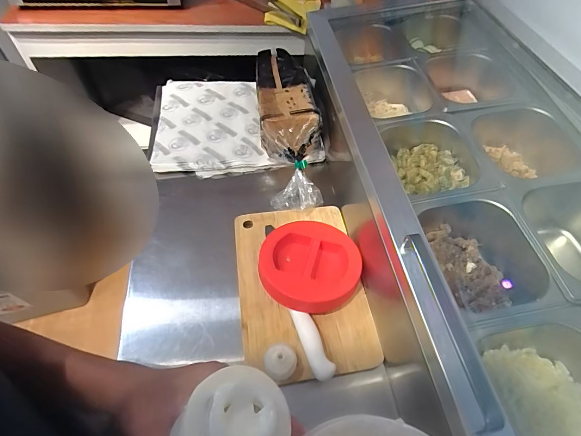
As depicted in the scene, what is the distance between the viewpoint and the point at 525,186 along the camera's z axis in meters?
0.474

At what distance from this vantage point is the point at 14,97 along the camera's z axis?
3.715 feet

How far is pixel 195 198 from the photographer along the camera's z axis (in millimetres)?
687

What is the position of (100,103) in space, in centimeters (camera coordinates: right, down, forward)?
(-75.7, -45.7, 139.5)

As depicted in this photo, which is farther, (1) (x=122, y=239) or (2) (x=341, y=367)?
(1) (x=122, y=239)

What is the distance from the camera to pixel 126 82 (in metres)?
1.202

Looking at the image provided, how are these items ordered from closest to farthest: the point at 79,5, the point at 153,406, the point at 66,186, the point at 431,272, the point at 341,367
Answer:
the point at 153,406, the point at 431,272, the point at 341,367, the point at 79,5, the point at 66,186

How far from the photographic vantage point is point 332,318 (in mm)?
533

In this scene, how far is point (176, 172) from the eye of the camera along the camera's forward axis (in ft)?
2.296

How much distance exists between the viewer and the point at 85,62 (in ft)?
3.566

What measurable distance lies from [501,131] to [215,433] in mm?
657

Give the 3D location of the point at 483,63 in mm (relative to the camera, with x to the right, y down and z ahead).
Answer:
(389, -310, 668)

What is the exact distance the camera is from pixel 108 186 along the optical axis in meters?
1.419

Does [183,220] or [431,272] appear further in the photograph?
[183,220]

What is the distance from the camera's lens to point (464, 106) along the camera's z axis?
59.1 cm

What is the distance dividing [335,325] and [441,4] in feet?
2.615

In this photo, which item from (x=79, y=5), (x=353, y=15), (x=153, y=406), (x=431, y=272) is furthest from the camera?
(x=79, y=5)

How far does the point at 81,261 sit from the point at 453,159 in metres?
1.452

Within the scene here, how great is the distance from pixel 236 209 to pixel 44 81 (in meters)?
0.874

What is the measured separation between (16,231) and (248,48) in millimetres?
1138

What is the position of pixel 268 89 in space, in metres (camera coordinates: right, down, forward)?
(-0.046, -0.267, 0.711)

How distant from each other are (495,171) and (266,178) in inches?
16.78

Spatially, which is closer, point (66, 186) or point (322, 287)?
point (322, 287)
